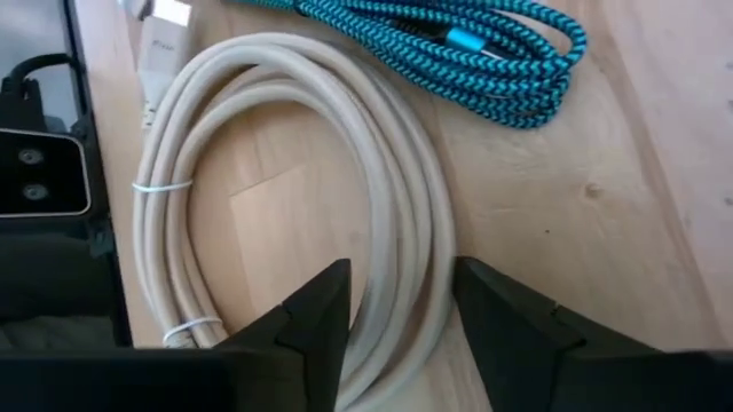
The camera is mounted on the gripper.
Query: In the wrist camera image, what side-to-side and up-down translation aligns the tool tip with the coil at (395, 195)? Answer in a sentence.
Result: Aligning the claw with the coil at (395, 195) in the gripper frame takes 0.3 cm left and 2.2 cm up.
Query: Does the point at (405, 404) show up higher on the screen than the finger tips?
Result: No.
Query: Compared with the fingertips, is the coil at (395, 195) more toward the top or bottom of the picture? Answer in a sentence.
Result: The coil at (395, 195) is nearer the top of the picture than the fingertips.
